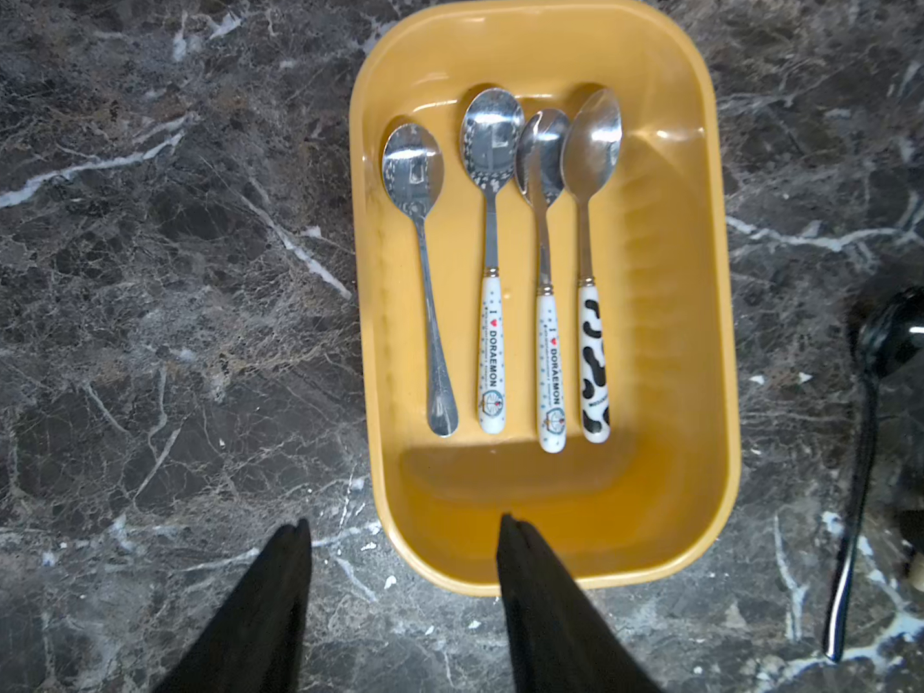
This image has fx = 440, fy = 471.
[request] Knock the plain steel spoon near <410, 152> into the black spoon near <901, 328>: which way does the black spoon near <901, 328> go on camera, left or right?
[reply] right
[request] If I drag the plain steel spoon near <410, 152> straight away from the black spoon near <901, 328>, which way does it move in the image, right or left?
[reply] left
